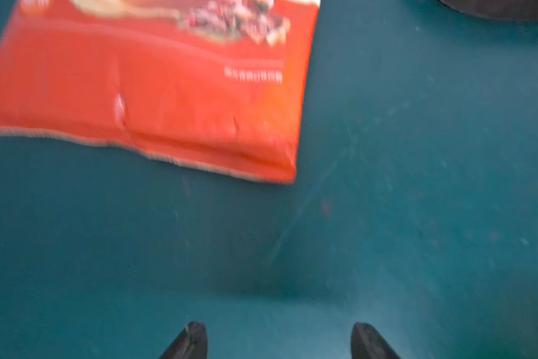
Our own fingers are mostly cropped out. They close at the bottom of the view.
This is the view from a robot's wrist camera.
How far away along the pointing direction is the orange bag at (162, 66) from the gripper fingertips, in cm?
9.0 cm.
Shift needed to aim at the orange bag at (162, 66), excluding any forward motion, in cm?
6.4 cm left and 8.5 cm up.
